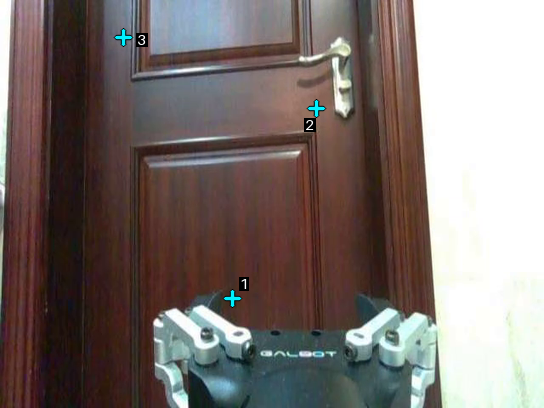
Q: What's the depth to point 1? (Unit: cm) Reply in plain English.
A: Measured from the camera, point 1 is 63.7 cm away.
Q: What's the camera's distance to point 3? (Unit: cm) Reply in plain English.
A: Point 3 has a depth from the camera of 70.0 cm.
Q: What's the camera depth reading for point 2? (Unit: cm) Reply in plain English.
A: The distance from the camera to point 2 is 65.7 cm.
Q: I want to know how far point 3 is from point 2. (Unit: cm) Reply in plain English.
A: The estimated distance from point 2 to point 3 is 51.0 cm.
